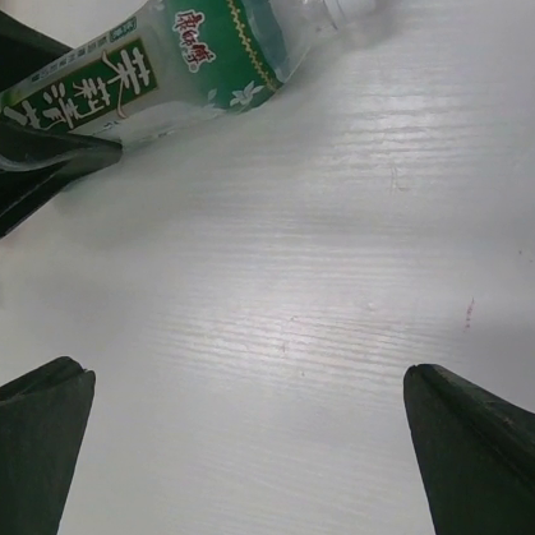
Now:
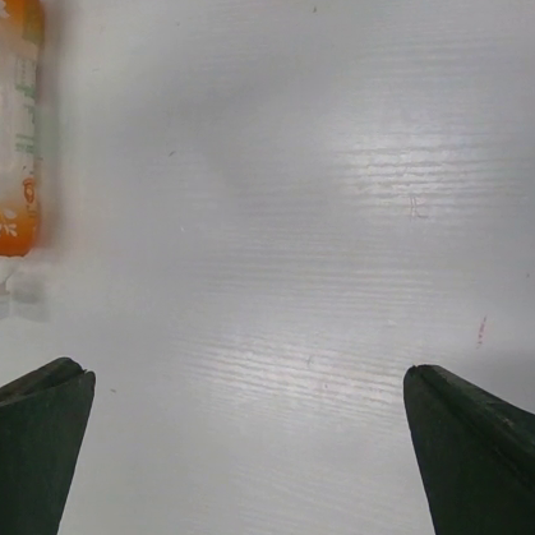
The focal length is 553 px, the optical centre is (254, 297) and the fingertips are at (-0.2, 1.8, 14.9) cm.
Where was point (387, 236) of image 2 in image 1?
[366, 211]
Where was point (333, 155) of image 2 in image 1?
[304, 121]
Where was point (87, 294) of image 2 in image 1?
[42, 279]
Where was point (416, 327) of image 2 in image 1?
[399, 309]
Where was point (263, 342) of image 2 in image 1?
[234, 328]
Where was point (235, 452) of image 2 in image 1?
[210, 444]
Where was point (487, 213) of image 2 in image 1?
[475, 185]
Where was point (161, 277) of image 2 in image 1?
[122, 260]
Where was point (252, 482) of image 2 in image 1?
[228, 474]
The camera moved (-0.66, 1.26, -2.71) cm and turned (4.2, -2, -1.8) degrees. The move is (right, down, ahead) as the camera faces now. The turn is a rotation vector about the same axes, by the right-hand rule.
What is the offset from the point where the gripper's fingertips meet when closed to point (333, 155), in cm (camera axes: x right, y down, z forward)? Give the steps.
Same point in image 1: (304, 121)
Lens distortion: small
Without the rotation = (304, 121) rotated by (-4.2, 2, 1.8) degrees = (327, 166)
Shift in y = 166 − 155 = 11 px
Pixels from centre = 166 − 297 = -131 px
Depth = (focal length × move down − pixels from centre × move ahead) / shift = (553 × 1.26 − (-131) × (-2.71)) / 11 = (696.78 − 355.01) / 11 = 341.77 / 11 = 31.1 cm
Right of the camera = (x − centre x) × depth / focal length = (333 − 254) × 31.1 / 553 = 4.4 cm
Down from the camera = (y − centre y) × depth / focal length = (155 − 297) × 31.1 / 553 = -8.0 cm
Offset = (right, down, depth) − fingertips = (4.4, -8.0, 31.1) − (-0.2, 1.8, 14.9) = (4.6, -9.8, 16.2) cm
Between the fingers? no
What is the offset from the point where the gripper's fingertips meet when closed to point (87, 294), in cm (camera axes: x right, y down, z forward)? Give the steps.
Same point in image 1: (42, 279)
Lens distortion: small
Without the rotation = (42, 279) rotated by (-4.2, 2, 1.8) degrees = (64, 313)
Shift in x = 64 − 87 = -23 px
Pixels from centre = 64 − 254 = -190 px
Depth = (focal length × move right − pixels from centre × move ahead) / shift = (553 × (-0.66) − (-190) × (-2.71)) / (-23) = (-364.98 − 514.9) / (-23) = -879.88 / (-23) = 38.3 cm
Right of the camera = (x − centre x) × depth / focal length = (87 − 254) × 38.3 / 553 = -11.6 cm
Down from the camera = (y − centre y) × depth / focal length = (294 − 297) × 38.3 / 553 = -0.2 cm
Offset = (right, down, depth) − fingertips = (-11.6, -0.2, 38.3) − (-0.2, 1.8, 14.9) = (-11.4, -2.0, 23.4) cm
Between the fingers? no
